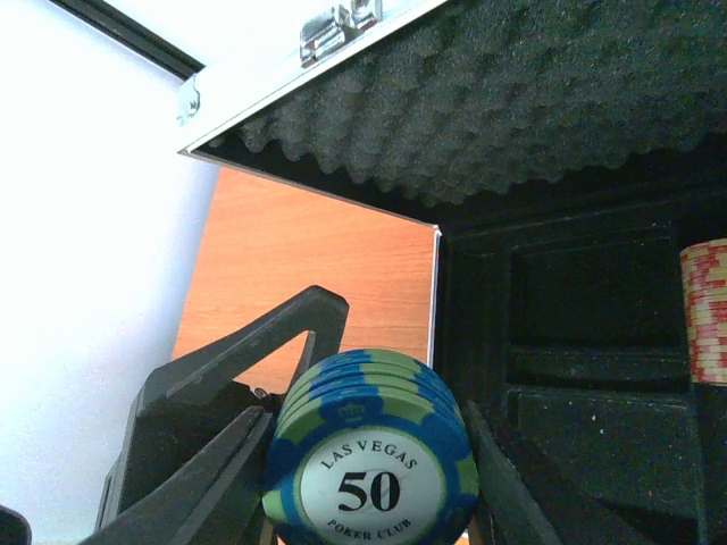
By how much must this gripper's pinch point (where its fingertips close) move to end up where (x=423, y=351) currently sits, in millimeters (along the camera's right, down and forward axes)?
(47, 31, 265)

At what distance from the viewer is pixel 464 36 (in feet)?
0.470

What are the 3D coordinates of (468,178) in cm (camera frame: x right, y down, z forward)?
(6.7, -6.0, 28.5)

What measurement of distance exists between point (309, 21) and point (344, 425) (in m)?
0.114

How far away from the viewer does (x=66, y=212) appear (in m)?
0.596

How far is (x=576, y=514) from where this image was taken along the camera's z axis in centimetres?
5.4

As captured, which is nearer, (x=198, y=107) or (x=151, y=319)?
(x=198, y=107)

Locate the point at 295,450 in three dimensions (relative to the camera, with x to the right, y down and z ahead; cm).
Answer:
(-1.2, 3.1, 7.6)

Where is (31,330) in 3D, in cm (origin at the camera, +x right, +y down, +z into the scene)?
(-42.6, 7.6, 56.3)

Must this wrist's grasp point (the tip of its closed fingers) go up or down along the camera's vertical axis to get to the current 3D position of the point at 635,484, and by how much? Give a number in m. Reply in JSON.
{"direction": "down", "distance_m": 0.082}

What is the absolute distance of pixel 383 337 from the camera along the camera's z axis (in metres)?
0.391

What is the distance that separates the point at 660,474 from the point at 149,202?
0.691m

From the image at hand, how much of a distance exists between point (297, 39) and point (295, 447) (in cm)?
11.9

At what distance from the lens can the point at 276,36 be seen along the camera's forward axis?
145 mm

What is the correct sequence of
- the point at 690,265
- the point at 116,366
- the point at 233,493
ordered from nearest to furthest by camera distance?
the point at 233,493
the point at 690,265
the point at 116,366

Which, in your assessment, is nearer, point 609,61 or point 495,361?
point 609,61

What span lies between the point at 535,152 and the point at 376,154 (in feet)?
0.284

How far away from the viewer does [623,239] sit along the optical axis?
0.270 m

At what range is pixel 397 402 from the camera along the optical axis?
2.95 inches

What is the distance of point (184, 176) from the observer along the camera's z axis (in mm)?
719

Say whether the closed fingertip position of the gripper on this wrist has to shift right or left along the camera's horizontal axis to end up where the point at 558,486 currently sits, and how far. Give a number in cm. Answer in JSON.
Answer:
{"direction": "right", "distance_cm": 2.5}

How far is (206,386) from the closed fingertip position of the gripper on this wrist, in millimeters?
76

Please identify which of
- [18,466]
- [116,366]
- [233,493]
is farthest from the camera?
[116,366]

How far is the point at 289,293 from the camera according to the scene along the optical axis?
497 mm

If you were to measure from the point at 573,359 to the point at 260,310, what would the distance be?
13.92 inches

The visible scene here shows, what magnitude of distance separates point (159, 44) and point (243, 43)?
2.072ft
